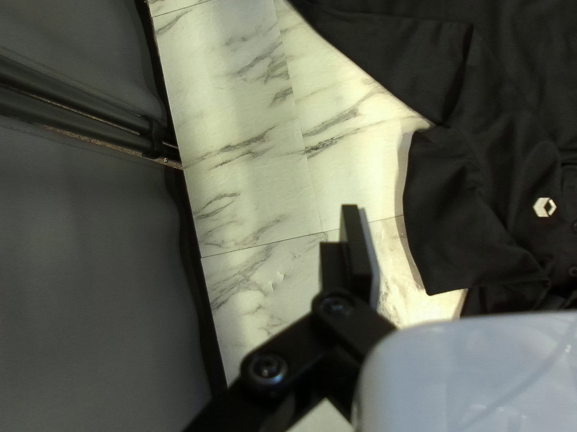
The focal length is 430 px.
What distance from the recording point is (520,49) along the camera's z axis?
1.539 feet

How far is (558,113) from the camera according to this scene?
45.8cm

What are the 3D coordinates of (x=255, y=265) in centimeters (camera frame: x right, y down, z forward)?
(-3.9, 6.0, 52.6)

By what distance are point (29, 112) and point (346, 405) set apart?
1.145ft

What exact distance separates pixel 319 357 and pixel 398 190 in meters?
0.423

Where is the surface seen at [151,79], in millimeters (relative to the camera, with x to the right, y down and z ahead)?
(-170, -170, 550)

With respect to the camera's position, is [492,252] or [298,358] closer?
[298,358]

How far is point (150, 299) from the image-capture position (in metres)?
0.461

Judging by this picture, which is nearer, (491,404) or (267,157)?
(491,404)

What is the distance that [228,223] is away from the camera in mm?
533

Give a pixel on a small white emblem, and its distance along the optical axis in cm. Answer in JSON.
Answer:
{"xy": [545, 207], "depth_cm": 45.5}

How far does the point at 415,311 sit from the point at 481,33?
1.048ft

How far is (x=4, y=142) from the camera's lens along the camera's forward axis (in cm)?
33.0

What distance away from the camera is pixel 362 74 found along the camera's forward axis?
507 millimetres

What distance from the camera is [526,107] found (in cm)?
45.4

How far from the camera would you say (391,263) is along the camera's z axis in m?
0.495

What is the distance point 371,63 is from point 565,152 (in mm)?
232
